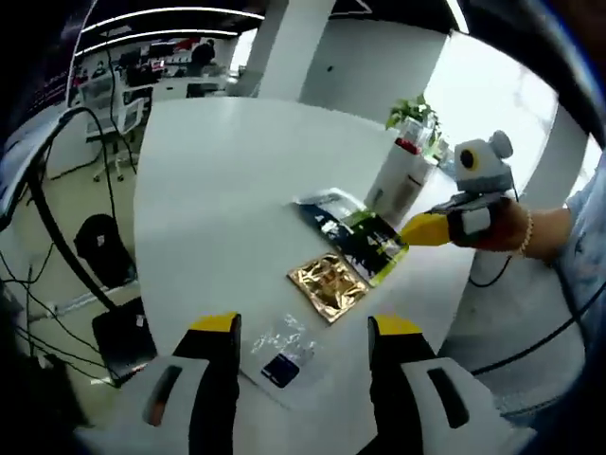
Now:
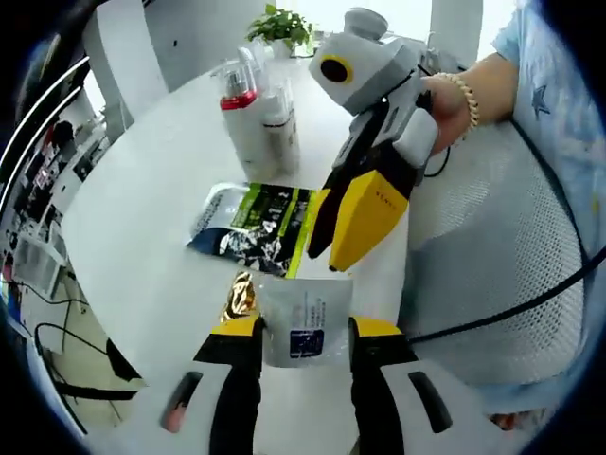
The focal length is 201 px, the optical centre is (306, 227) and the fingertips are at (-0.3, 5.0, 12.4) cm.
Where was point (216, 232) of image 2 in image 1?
[326, 215]
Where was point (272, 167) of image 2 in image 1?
[388, 209]
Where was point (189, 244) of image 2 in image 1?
[294, 205]
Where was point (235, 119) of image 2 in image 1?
[398, 156]
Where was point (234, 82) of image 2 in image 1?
[415, 133]
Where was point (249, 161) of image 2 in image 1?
[382, 191]
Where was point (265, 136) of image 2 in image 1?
[403, 184]
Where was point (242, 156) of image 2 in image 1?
[380, 184]
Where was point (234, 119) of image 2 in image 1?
[397, 156]
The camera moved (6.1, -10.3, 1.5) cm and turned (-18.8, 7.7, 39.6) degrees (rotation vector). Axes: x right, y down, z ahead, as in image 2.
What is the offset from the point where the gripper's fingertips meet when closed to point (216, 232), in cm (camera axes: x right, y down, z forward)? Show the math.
Match in image 1: (326, 215)
Lens distortion: small
Corrected for the turn = (326, 215) rotated by (18.8, -7.7, -39.6) degrees = (265, 149)
Disparity in y = 149 - 232 = -83 px
Pixels from centre = 149 - 227 = -78 px
Depth = (focal length × move down - pixels from centre × move ahead) / disparity = (201 × (-10.3) - (-78) × 1.5) / (-83) = (-2070.3 - (-117)) / (-83) = -1953.3 / (-83) = 23.5 cm
Right of the camera ≈ -11.3 cm
Down from the camera ≈ 0.6 cm
From the fingertips = (right, down, depth) - fingertips = (-11.3, 0.6, 23.5) - (-0.3, 5.0, 12.4) = (-11.0, -4.4, 11.1) cm
Is that point where the fingertips would close? no
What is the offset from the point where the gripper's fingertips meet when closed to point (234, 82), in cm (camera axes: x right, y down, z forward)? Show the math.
Match in image 1: (415, 133)
Lens distortion: too large to triangulate
Estimated depth ≈ 16.1 cm
Right of the camera ≈ -7.6 cm
Down from the camera ≈ -15.2 cm
From the fingertips = (right, down, depth) - fingertips = (-7.6, -15.2, 16.1) - (-0.3, 5.0, 12.4) = (-7.3, -20.2, 3.7) cm
Is that point where the fingertips would close? no
